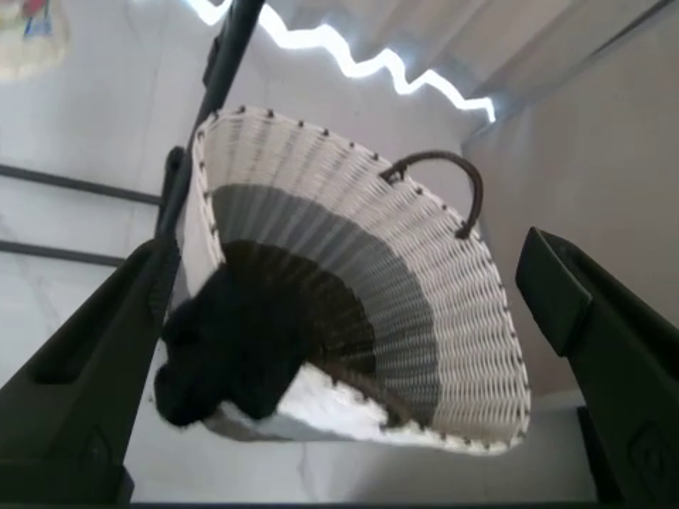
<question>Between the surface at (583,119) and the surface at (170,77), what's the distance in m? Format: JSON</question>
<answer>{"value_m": 1.015}</answer>
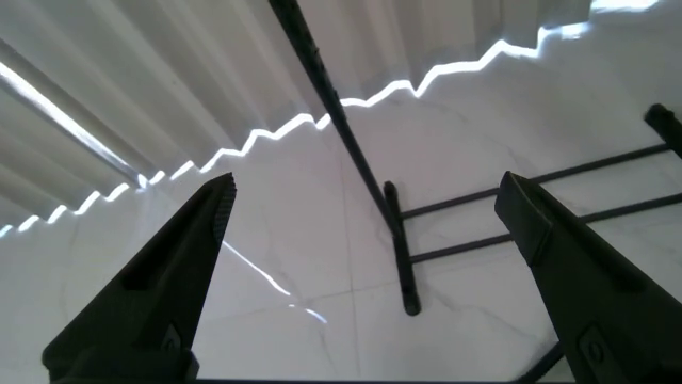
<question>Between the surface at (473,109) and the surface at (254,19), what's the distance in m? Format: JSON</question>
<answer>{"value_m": 0.764}</answer>
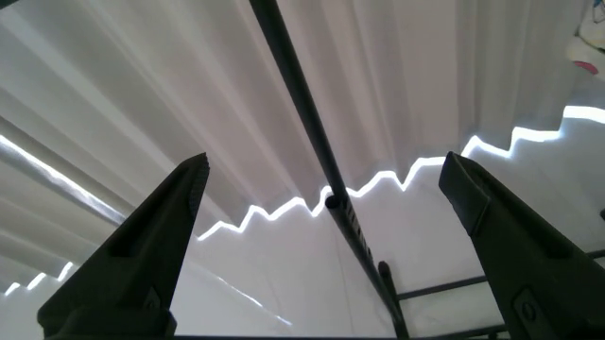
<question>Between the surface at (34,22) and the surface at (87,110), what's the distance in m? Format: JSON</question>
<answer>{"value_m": 0.273}</answer>
